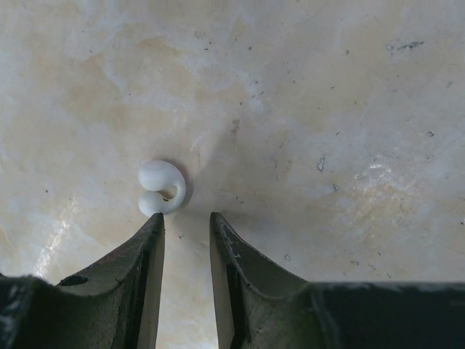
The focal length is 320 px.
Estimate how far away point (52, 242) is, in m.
0.19
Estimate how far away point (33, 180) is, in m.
0.18
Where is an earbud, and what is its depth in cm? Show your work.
Position in the image: (160, 176)
Edges: (145, 188), (185, 187)
Size in the image = sqrt((185 - 145)^2 + (188 - 187)^2) = 40 px
True size: about 1.9 cm
Depth = focal length * true size / size in the image = 320 * 1.9 / 40 = 15.2 cm
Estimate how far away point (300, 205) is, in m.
0.14
